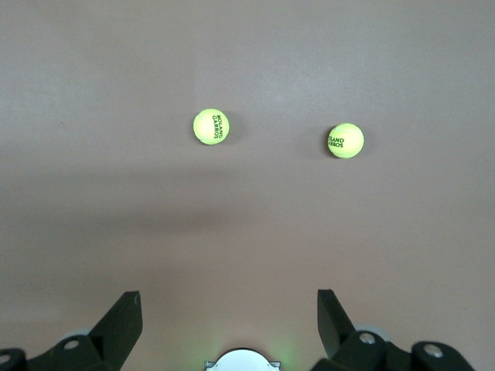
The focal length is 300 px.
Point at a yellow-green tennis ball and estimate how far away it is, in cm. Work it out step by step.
Location: (210, 125)
Edges: (193, 127), (229, 127)
Span in the image = 229 - 193 = 36 px
Actual span ≈ 6.8 cm
Depth = focal length · actual span / span in the image = 300 · 6.8 / 36 = 56.7 cm
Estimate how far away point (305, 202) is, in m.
0.649
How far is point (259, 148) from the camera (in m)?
0.625
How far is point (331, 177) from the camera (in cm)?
63.7
